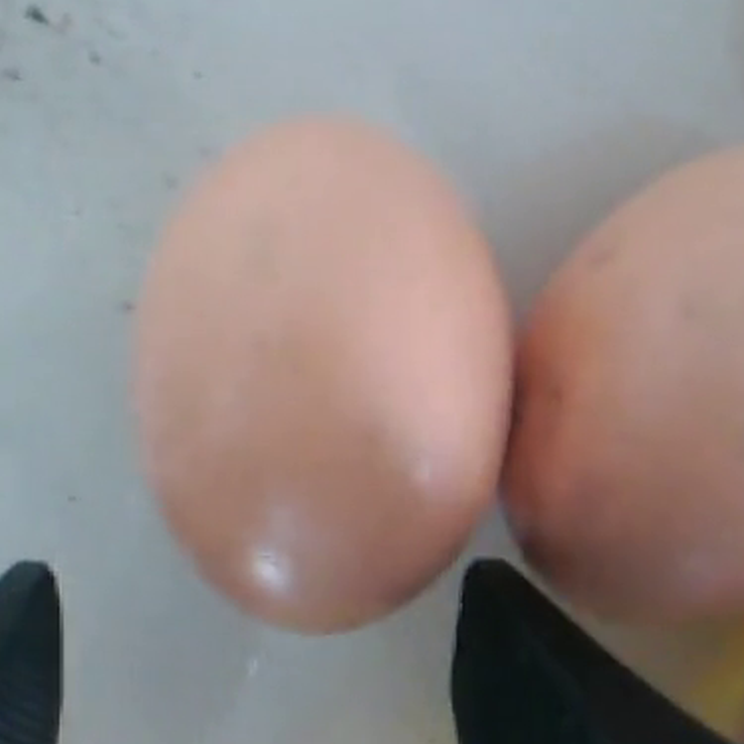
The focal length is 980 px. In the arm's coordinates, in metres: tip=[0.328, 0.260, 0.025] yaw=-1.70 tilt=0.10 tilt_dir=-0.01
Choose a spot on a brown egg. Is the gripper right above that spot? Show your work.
Brown egg: at (324, 338)
Where the gripper would land: (262, 557)
Gap right in the image ≈ 0.006 m
Gap up in the image ≈ 0.041 m
Image right, in the arm's axes = (cos(yaw), sin(yaw)) = (cos(-1.70), sin(-1.70)) = (-0.129, -0.992)
Image up, in the arm's axes = (-sin(yaw), cos(yaw)) = (0.992, -0.129)
Move = gap right * image right + gap up * image up = 0.006 * (-0.129, -0.992) + 0.041 * (0.992, -0.129) = (0.040, -0.011) m
New position = tip + move = (0.328, 0.260) + (0.040, -0.011) = (0.368, 0.249) m
Distance to move = sqrt(0.040^2 + (-0.011)^2) = 0.041 m
Lined up (within 0.02 m)? 0.041 >= 0.02, so no
